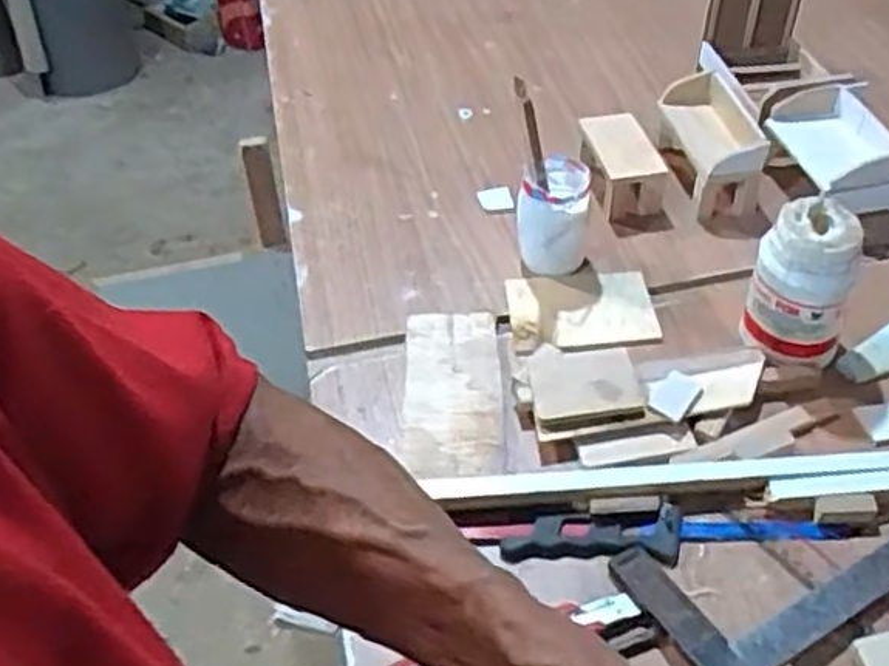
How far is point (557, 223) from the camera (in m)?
0.79
